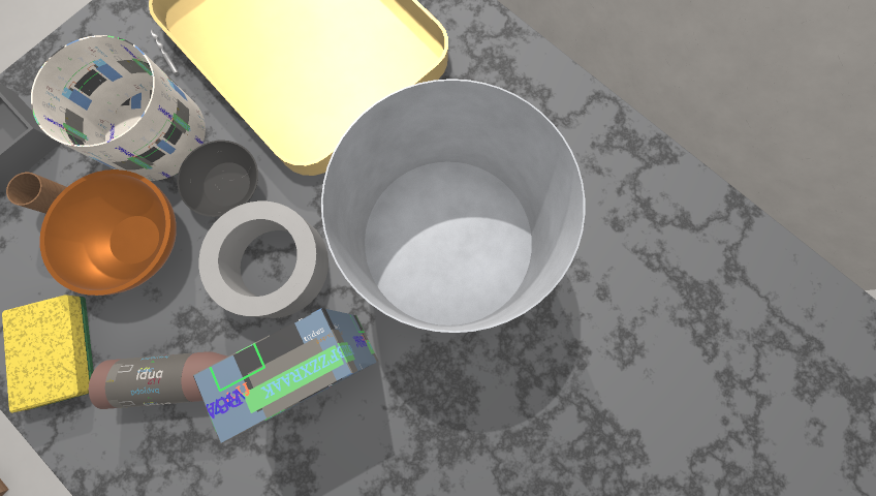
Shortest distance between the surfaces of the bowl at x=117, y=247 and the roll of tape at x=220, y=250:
3cm
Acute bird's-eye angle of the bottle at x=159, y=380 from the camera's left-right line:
5 deg
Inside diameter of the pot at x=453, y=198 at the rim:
19cm
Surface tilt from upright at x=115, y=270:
56 deg
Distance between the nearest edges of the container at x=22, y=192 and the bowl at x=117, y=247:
2cm
